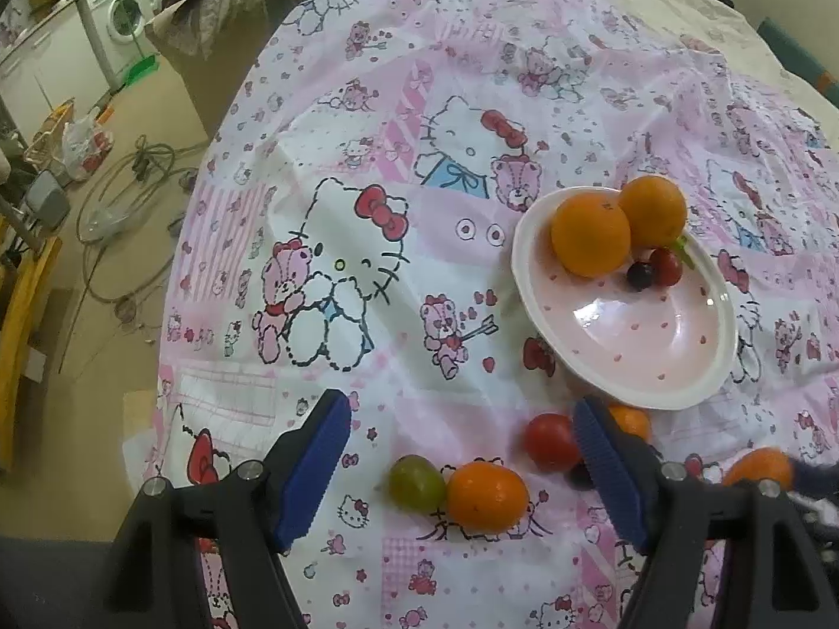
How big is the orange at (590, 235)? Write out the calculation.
Real span ≈ 6.1 cm
Edges: (574, 195), (606, 274)
Span in pixels = sqrt((606 - 574)^2 + (274 - 195)^2) = 85 px
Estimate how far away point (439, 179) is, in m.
0.269
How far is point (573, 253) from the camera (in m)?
0.246
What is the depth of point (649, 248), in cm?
27.1
